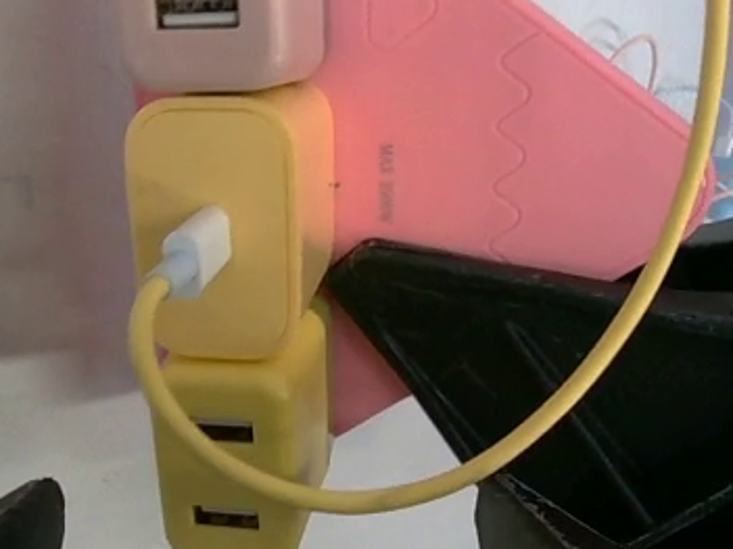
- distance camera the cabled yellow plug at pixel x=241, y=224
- I'd say 127 millimeters.
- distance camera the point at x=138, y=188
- I'd say 127 millimeters.
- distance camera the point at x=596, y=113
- I'd say 158 millimeters.
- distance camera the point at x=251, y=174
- I'd say 125 millimeters.
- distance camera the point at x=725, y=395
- I'd say 158 millimeters.
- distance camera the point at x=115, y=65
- I'd say 200 millimeters.
